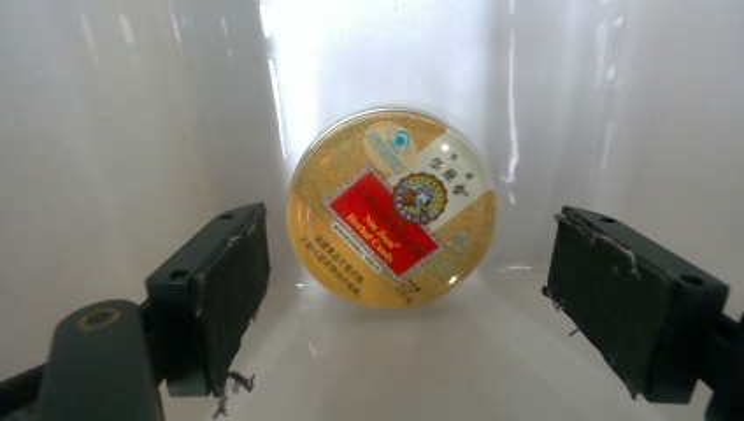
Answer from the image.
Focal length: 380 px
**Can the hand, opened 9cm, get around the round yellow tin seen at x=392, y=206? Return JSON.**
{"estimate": true}

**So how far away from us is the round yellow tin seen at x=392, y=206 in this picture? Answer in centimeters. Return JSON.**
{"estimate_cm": 12}

